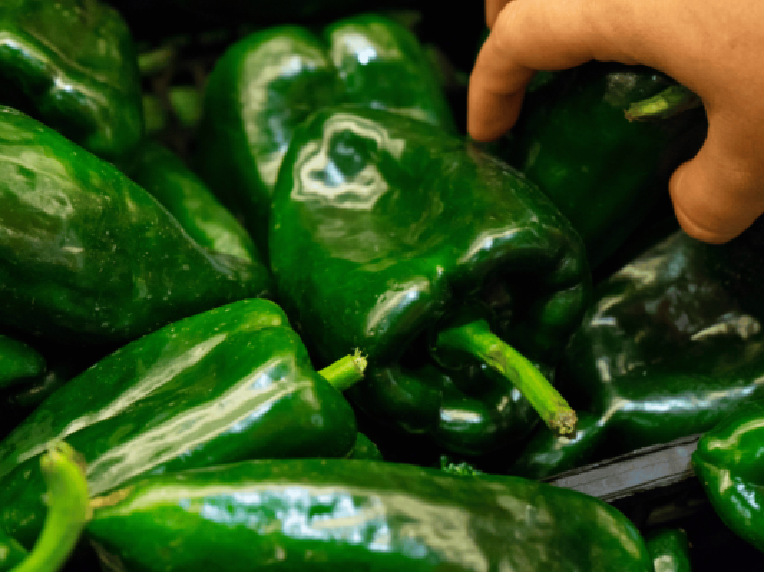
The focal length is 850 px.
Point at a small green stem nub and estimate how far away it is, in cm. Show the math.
Pixel: (511, 370)
Edges: (447, 327), (575, 423)
Size in pixels = sqrt((575 - 447)^2 + (423 - 327)^2) = 160 px
Real size: about 4.1 cm
Distance from the camera = focal length * real size / size in pixels = 850 * 4.1 / 160 = 21.8 cm
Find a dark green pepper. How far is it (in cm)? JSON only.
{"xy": [5, 222], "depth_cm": 20.0}
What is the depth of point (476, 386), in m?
0.250
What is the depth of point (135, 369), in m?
0.217
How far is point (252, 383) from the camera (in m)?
0.193
